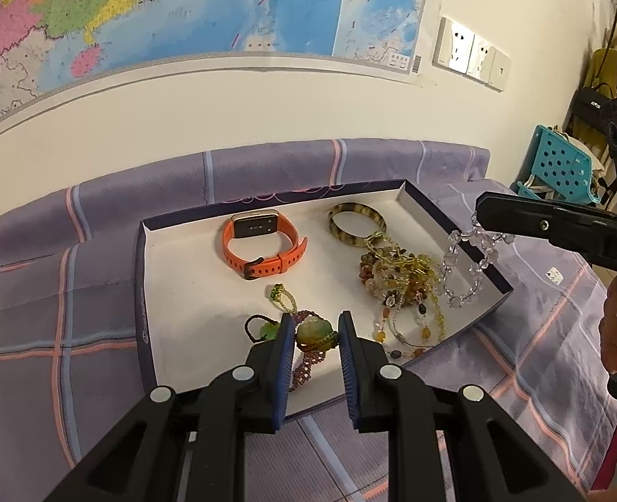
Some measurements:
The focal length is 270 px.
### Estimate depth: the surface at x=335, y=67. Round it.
28 centimeters

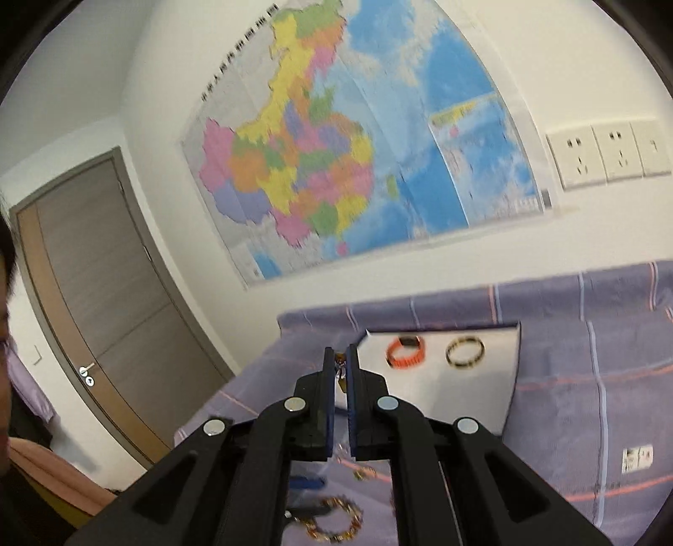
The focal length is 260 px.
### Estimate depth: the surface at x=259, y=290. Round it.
88 centimeters

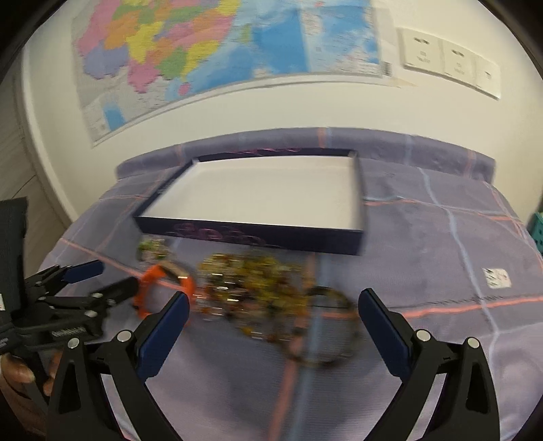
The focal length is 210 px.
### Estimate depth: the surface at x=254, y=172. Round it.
34 centimeters

